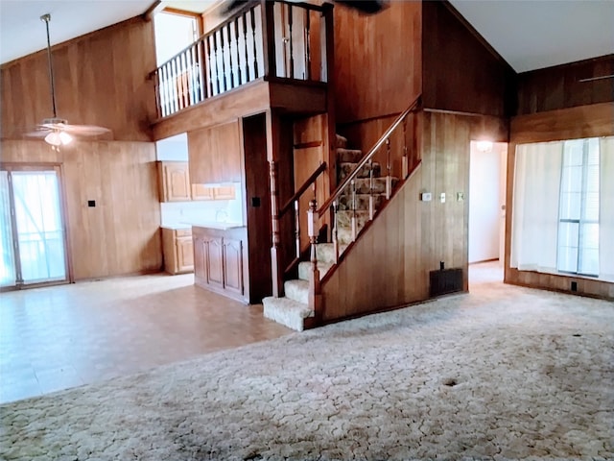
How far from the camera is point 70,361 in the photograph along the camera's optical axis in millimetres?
3783

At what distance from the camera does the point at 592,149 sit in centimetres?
533

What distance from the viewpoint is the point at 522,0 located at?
473 cm

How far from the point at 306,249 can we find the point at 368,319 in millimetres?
1321

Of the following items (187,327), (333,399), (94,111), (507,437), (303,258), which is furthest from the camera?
(94,111)

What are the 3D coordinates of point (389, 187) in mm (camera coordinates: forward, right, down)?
(5020, 946, -492)

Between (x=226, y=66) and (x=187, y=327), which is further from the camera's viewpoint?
(x=226, y=66)

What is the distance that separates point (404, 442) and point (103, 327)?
3579 millimetres

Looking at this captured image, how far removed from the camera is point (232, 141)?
5598 millimetres

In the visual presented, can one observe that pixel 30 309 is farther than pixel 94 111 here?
No

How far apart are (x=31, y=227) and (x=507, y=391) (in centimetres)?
699

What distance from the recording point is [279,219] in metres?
4.97

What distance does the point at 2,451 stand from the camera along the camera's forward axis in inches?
98.2

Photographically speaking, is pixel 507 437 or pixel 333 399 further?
pixel 333 399

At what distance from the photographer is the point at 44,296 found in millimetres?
6305

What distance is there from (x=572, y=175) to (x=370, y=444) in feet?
15.4

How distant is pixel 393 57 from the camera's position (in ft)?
18.1

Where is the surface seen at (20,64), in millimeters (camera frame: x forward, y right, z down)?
(6590, -4334, -2505)

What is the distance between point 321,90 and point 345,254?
1.96 meters

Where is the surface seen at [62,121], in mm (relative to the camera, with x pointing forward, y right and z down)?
(5055, -2834, -1264)

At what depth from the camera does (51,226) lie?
703cm

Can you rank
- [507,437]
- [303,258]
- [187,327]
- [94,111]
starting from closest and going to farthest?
1. [507,437]
2. [187,327]
3. [303,258]
4. [94,111]

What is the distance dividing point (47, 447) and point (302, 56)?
17.6 feet
